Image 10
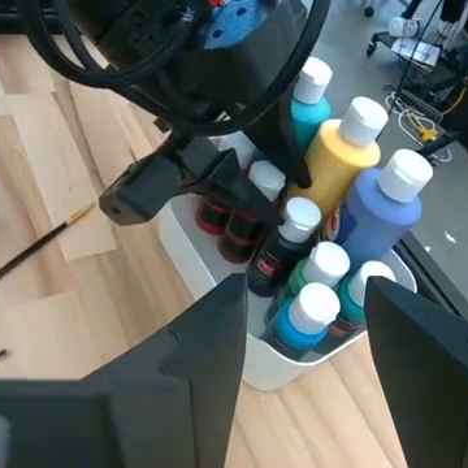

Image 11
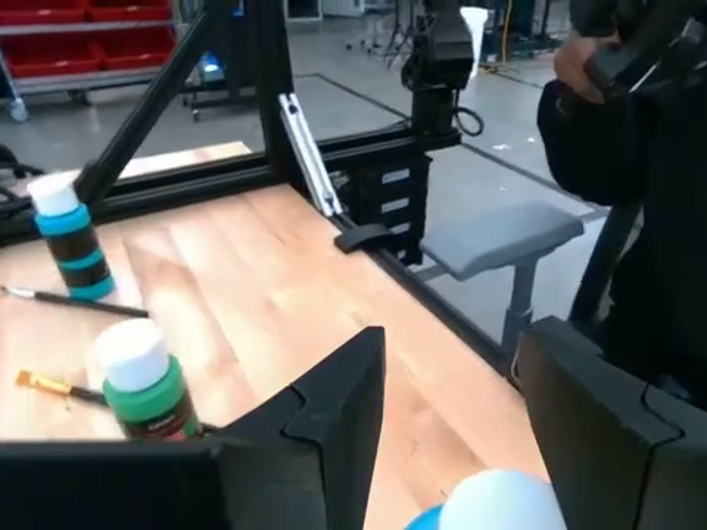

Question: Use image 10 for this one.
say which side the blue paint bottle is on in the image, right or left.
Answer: right

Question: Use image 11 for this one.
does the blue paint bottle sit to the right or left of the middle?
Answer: left

